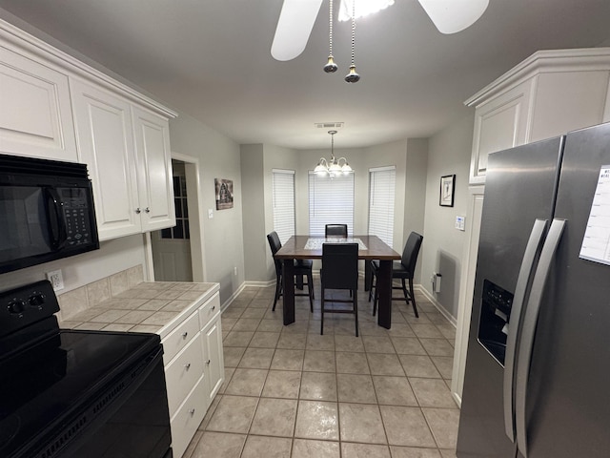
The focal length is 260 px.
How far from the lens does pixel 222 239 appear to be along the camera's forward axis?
11.8 ft

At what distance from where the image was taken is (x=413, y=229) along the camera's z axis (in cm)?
411

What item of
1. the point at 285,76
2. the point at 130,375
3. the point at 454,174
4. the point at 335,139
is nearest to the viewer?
the point at 130,375

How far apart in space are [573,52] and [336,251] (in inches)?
82.9

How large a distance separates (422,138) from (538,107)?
2.98 meters

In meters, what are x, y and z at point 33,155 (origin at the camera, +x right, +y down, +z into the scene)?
(-1.07, -0.29, 1.02)

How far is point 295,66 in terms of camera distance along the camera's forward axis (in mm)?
1668

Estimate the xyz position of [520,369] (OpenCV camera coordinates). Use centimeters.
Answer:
(75, 49, 89)

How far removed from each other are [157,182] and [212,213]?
1.51 metres

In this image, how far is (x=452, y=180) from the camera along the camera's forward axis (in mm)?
3150

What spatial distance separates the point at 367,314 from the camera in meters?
3.42

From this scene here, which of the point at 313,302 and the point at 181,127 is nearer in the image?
the point at 181,127

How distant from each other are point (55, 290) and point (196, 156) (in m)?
1.90

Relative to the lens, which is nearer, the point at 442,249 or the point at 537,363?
the point at 537,363

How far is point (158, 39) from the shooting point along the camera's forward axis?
138cm

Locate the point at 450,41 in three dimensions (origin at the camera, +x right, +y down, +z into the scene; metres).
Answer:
(0.80, -1.03, 1.41)

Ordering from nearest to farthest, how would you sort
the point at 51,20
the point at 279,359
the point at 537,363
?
the point at 537,363 < the point at 51,20 < the point at 279,359

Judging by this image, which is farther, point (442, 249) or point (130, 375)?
point (442, 249)

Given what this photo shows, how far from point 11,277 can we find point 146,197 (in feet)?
2.34

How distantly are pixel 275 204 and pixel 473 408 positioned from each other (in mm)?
3718

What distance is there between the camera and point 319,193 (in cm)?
495

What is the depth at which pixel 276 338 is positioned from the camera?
9.44 ft

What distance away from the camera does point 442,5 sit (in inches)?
31.5
